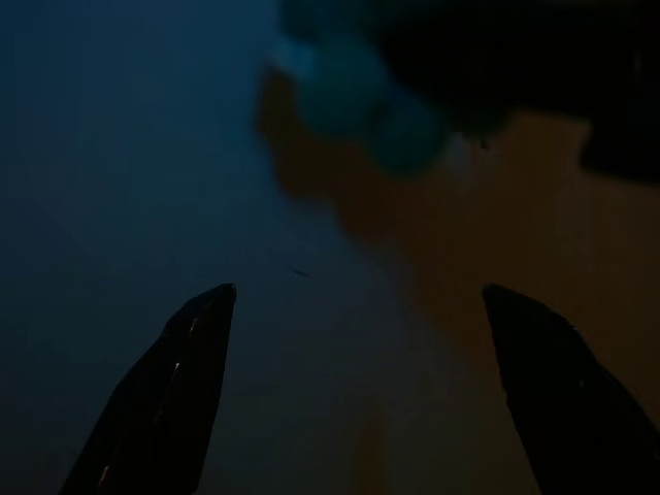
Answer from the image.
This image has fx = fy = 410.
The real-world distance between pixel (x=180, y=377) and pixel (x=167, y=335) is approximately 11 mm.
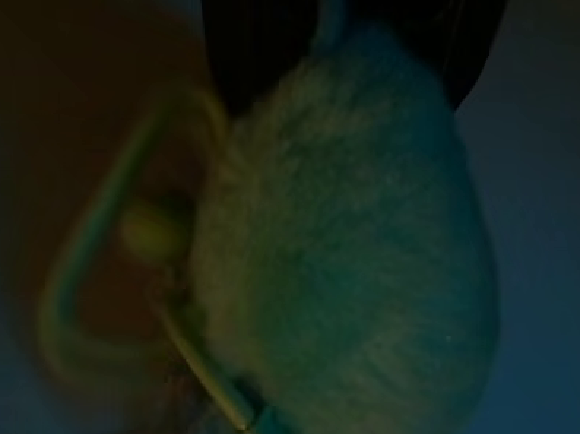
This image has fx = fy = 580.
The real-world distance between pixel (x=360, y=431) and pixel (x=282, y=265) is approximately 23 mm.
